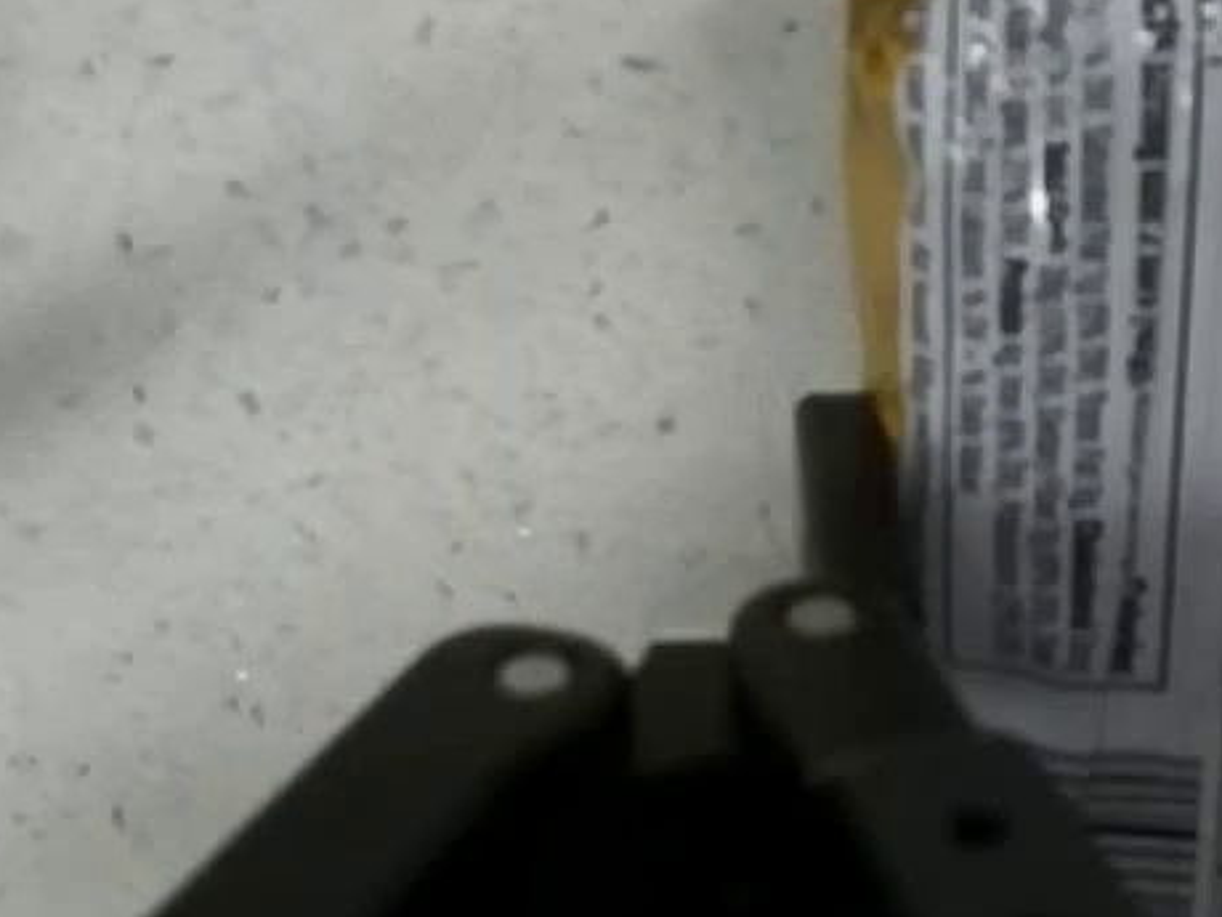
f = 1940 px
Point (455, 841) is 10.0 cm above the counter.
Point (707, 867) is 8.2 cm above the counter.
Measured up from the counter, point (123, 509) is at 0.0 cm.
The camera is 18.5 cm above the counter.
